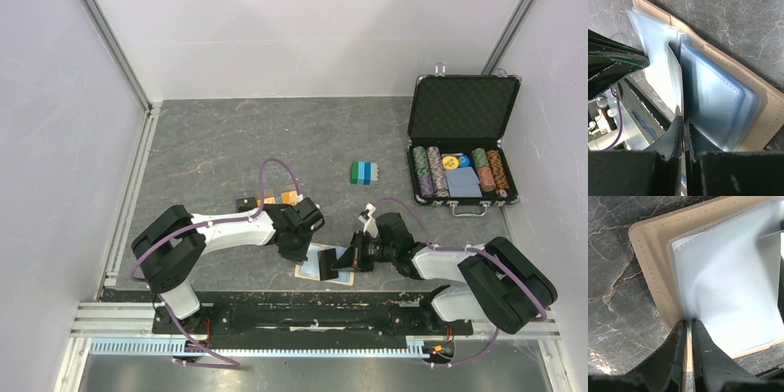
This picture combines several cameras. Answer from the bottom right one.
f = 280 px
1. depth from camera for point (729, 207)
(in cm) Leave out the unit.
11.5
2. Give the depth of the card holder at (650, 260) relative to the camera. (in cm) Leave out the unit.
12.3
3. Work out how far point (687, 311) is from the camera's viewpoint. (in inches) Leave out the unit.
5.6
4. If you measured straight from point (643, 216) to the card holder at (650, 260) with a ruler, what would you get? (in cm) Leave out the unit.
1.9
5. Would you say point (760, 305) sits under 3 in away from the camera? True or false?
False.
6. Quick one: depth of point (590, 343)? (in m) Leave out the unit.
0.149
